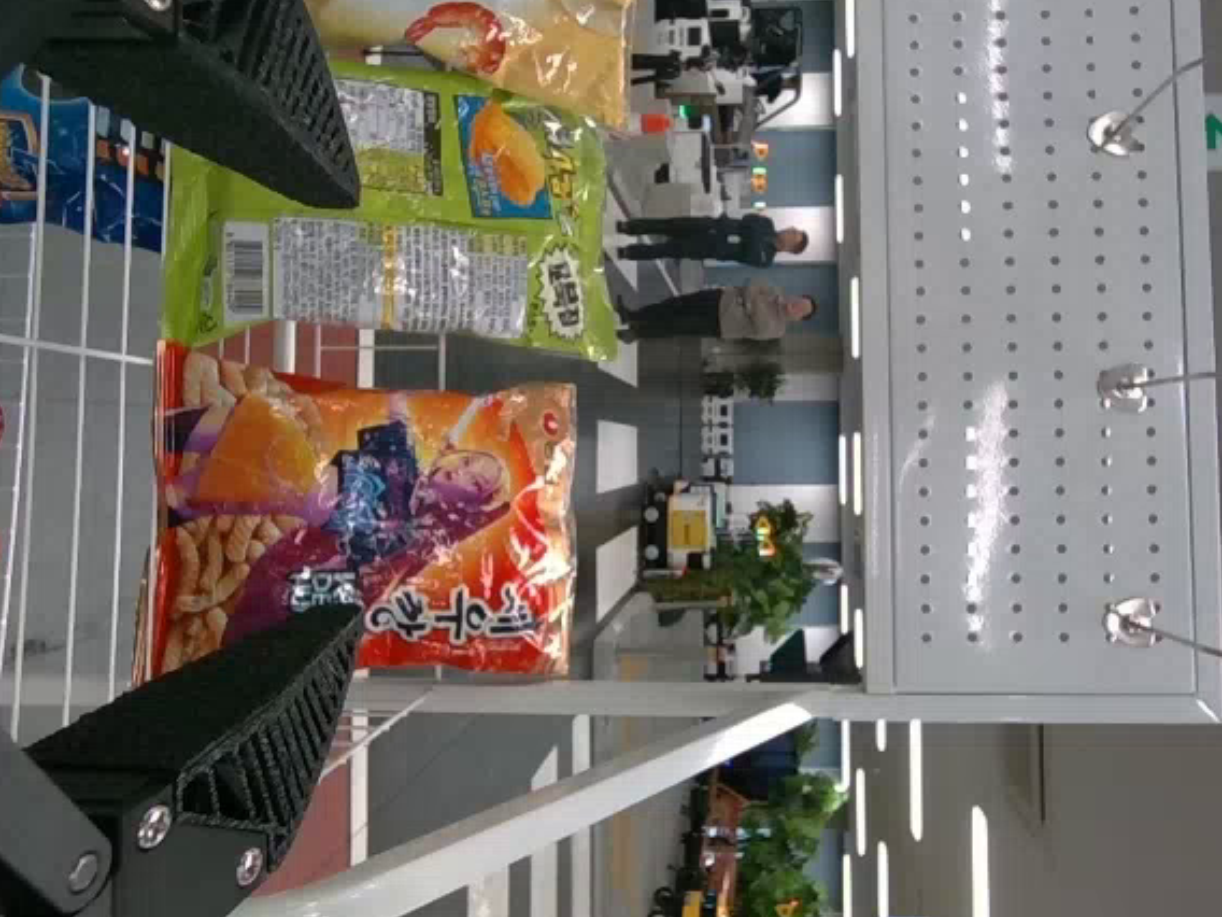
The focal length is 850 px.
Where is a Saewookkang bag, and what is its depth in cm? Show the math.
Pixel: (416, 509)
Edges: (161, 512), (573, 542)
Size in pixels = sqrt((573 - 161)^2 + (542 - 512)^2) = 413 px
Physical size: about 20.4 cm
Depth = focal length * physical size / size in pixels = 850 * 20.4 / 413 = 42.0 cm
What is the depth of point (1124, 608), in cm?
43.5
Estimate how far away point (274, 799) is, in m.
0.12
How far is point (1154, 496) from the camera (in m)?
0.44
